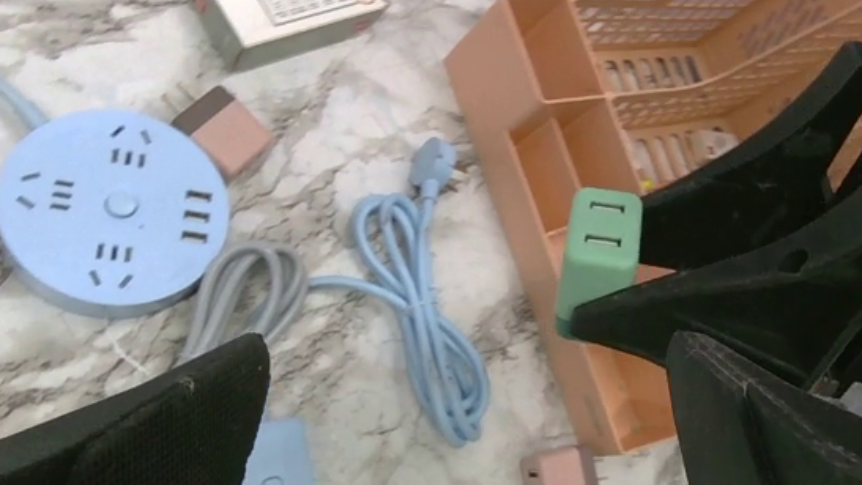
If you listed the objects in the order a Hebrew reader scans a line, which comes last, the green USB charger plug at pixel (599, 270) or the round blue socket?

The round blue socket.

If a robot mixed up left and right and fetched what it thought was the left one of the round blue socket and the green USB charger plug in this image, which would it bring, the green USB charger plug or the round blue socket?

The green USB charger plug.

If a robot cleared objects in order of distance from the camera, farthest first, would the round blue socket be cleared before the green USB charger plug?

Yes.

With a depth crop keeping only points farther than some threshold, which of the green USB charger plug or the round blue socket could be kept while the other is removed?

The round blue socket.

